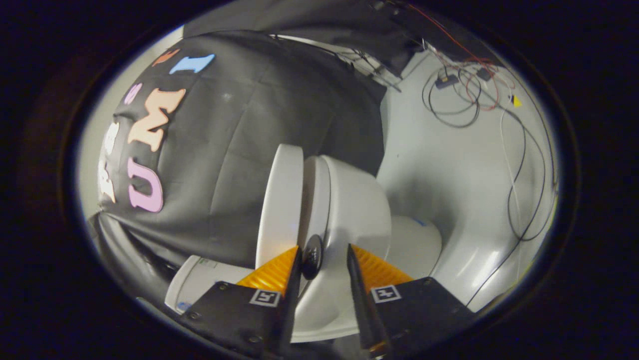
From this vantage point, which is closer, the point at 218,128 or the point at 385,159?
the point at 218,128

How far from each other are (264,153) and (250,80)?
16.26 inches

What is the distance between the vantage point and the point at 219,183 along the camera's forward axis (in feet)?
2.008

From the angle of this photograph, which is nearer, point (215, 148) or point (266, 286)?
point (266, 286)

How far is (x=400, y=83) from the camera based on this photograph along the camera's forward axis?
756 millimetres

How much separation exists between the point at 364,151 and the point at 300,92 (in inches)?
16.97

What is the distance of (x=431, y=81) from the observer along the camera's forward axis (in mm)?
494

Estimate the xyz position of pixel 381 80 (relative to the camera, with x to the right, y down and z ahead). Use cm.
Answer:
(41.8, -87.9, 89.3)

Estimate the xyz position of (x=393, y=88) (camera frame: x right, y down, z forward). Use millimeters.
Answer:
(465, -747, 824)

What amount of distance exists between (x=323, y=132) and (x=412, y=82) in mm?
663

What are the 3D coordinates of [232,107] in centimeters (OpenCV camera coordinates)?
(-39.3, -39.2, 55.3)

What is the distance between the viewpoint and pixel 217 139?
0.572 m

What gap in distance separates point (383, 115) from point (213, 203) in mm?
1077

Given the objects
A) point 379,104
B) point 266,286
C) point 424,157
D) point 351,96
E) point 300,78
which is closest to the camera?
point 266,286

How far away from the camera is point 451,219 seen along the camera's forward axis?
35.5cm

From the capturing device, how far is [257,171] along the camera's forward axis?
0.642 metres

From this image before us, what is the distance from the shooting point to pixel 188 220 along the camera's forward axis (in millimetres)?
599

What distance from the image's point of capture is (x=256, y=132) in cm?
60.3

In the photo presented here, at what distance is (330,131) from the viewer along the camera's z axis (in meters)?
0.680

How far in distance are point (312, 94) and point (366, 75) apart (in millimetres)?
557

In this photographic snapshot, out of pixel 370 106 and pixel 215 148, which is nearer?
pixel 215 148

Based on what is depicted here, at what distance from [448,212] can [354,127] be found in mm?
574

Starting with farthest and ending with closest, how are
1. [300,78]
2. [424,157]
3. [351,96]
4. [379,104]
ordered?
[379,104] > [351,96] > [300,78] > [424,157]
